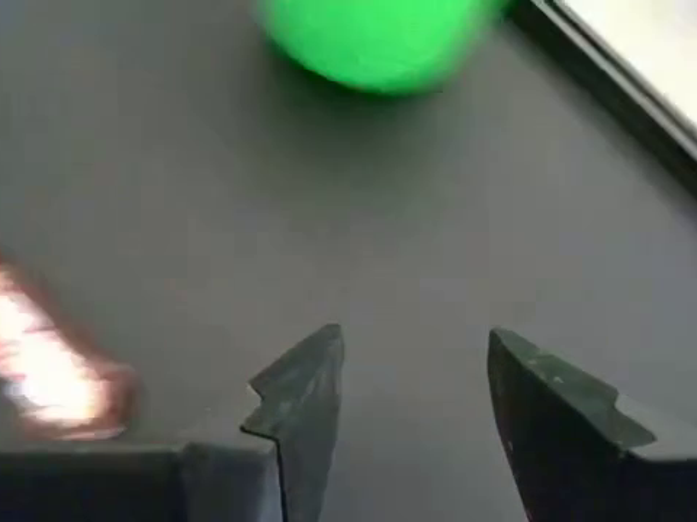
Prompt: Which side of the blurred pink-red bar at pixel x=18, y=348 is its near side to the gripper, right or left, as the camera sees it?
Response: Right.

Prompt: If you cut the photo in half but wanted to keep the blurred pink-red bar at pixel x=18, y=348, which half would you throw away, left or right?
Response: Right.

